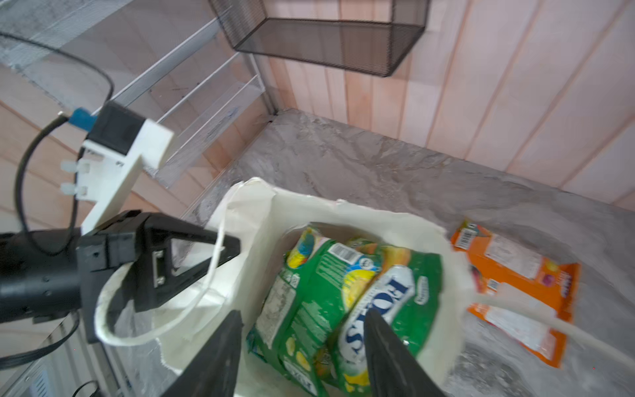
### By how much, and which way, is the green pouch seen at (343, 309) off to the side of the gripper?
1.3 in to the right

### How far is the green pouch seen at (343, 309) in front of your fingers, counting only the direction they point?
2.9 in

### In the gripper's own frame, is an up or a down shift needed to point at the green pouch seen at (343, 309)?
down

